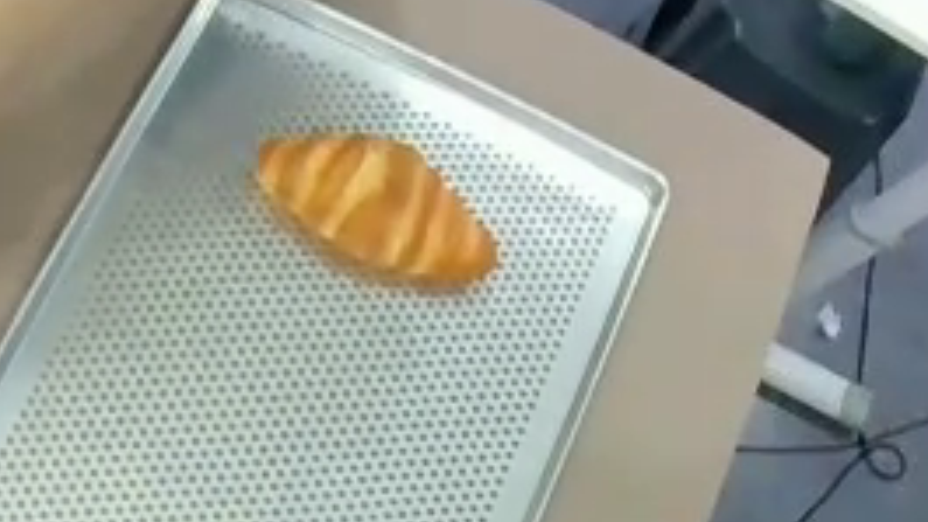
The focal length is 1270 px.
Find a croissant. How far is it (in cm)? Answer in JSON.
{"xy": [365, 197], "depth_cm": 67.6}
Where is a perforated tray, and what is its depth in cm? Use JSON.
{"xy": [239, 478], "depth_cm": 68.5}
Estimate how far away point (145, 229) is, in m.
0.707
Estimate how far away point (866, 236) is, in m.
1.243
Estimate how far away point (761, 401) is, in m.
1.710
